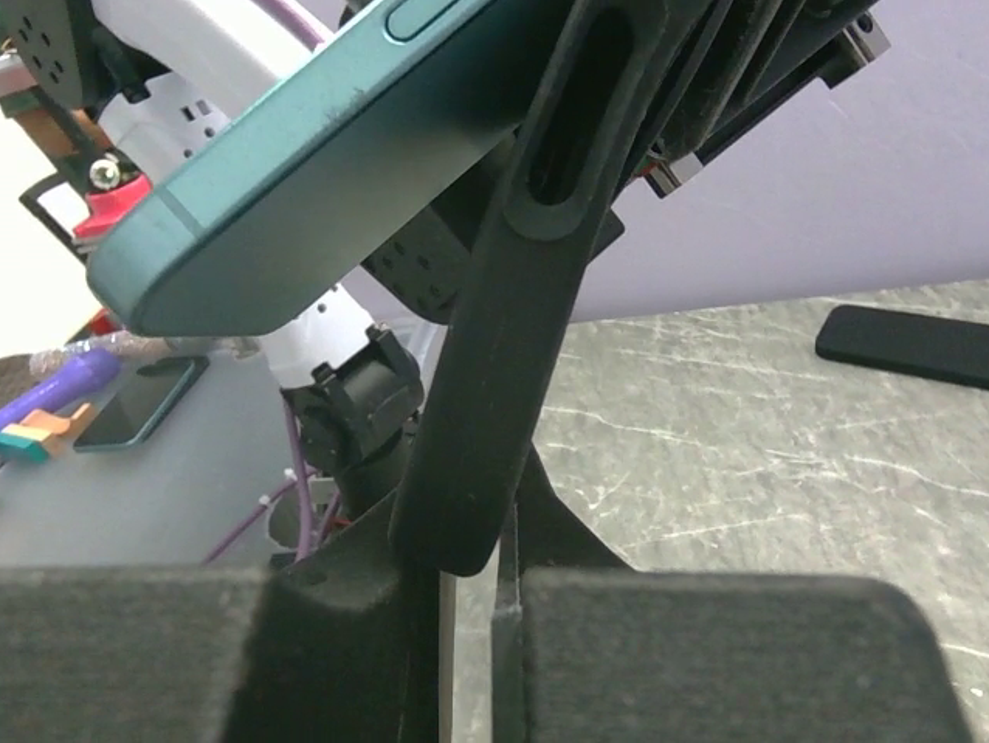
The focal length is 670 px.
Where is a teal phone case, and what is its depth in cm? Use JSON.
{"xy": [361, 137], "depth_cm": 7.1}
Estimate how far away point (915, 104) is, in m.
0.591
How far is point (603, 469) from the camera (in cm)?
52.9
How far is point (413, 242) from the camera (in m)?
0.274
